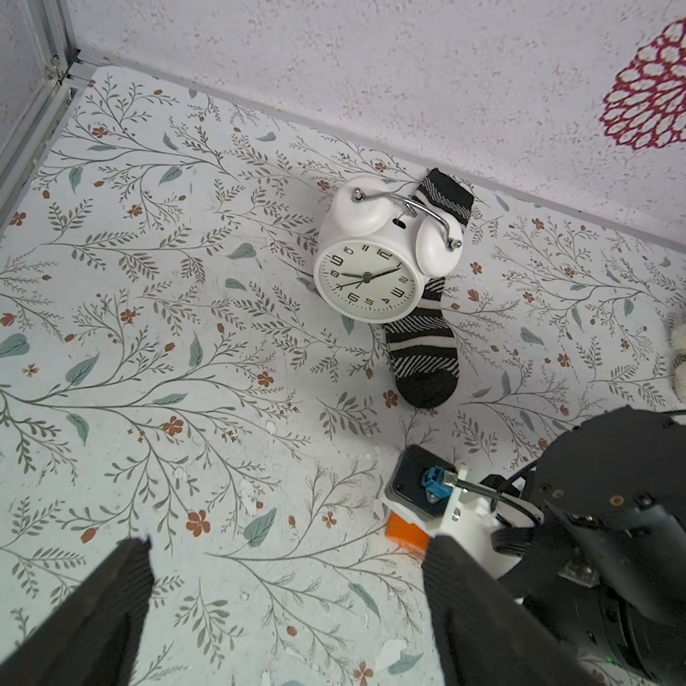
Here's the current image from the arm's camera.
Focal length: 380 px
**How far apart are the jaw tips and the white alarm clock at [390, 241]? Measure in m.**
About 0.256 m.

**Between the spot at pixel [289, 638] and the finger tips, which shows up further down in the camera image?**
The spot at pixel [289, 638].

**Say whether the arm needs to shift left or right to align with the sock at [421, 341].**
Right.

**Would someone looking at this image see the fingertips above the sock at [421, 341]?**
No.

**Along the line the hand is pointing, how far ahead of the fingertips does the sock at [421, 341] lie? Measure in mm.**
About 293 mm.

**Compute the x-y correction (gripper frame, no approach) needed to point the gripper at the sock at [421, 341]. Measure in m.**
Right by 0.128 m; down by 0.093 m.

